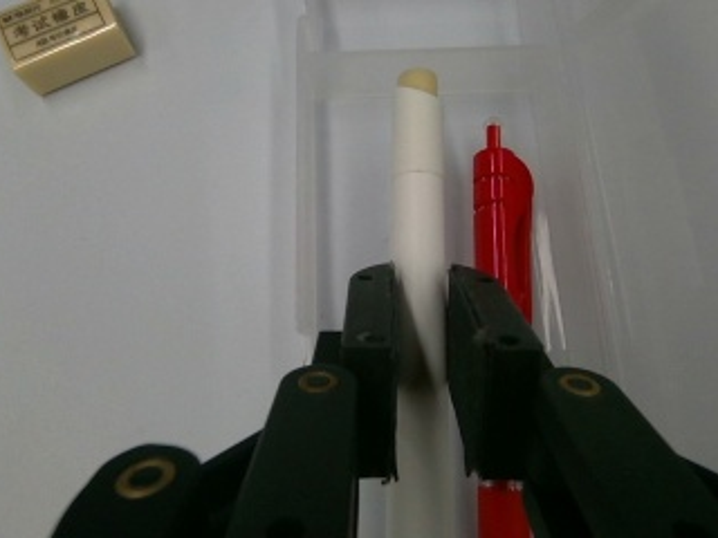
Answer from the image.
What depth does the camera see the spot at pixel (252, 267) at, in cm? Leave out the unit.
13.5
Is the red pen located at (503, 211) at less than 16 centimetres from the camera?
yes
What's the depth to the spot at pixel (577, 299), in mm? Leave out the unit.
130
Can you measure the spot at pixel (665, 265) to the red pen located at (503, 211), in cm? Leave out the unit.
5.0
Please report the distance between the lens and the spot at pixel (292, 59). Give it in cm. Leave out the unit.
15.2
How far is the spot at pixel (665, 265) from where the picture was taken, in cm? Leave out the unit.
13.2
